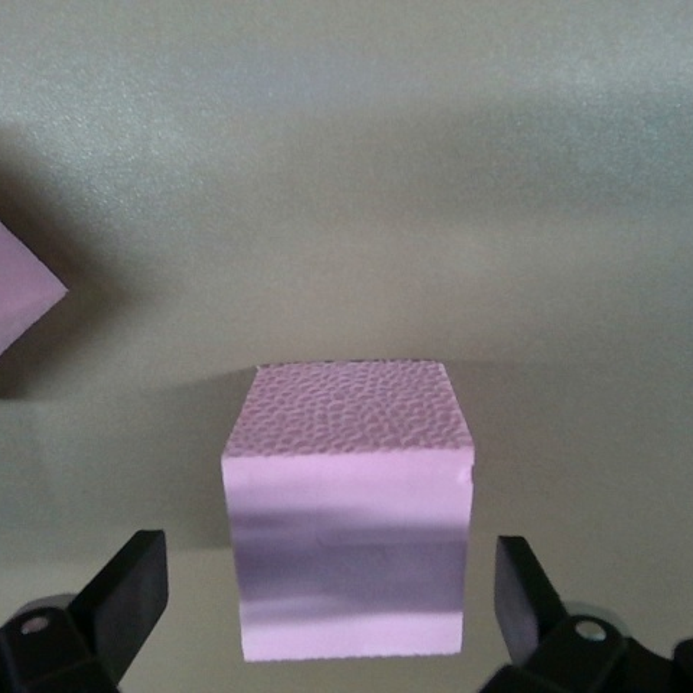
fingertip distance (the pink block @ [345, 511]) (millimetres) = 38
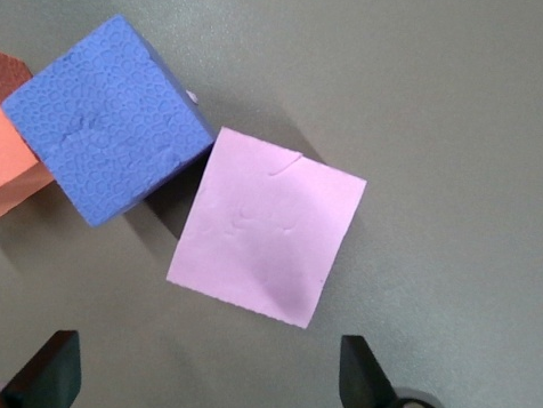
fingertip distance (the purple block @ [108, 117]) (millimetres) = 97
